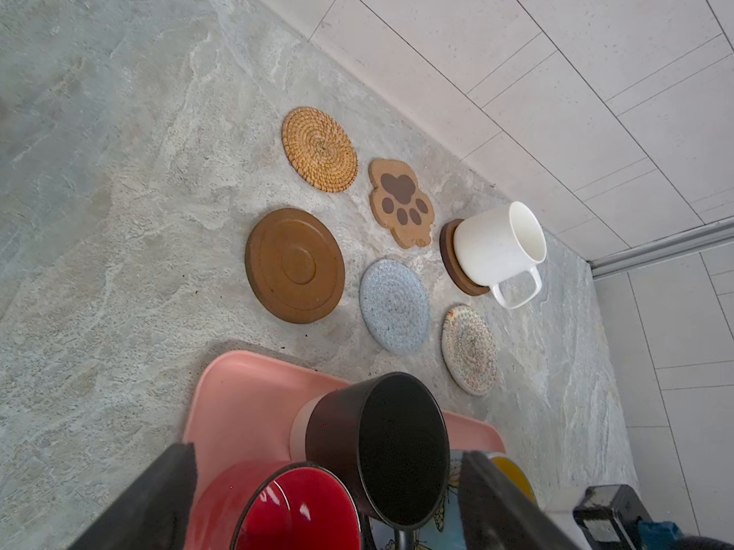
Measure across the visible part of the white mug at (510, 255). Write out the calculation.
Physical size: about 11.4 cm
Edge pixels: (464, 273), (545, 242)
Size in the image = sqrt((545 - 464)^2 + (273 - 242)^2) = 87 px
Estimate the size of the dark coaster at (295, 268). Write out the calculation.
Physical size: about 10.8 cm
Edge pixels: (268, 214), (320, 318)
Size in the image = sqrt((320 - 268)^2 + (318 - 214)^2) = 116 px
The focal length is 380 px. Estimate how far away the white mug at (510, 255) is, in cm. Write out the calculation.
Depth = focal length * physical size / size in the image = 380 * 11.4 / 87 = 49.8 cm
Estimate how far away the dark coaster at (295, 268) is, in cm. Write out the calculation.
Depth = focal length * physical size / size in the image = 380 * 10.8 / 116 = 35.4 cm
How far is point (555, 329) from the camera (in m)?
0.652
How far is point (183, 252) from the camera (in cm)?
32.0
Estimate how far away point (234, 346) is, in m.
0.319
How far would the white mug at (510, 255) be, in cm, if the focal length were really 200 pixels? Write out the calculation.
Depth = focal length * physical size / size in the image = 200 * 11.4 / 87 = 26.2 cm
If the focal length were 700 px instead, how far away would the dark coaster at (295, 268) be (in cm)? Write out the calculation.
Depth = focal length * physical size / size in the image = 700 * 10.8 / 116 = 65.2 cm
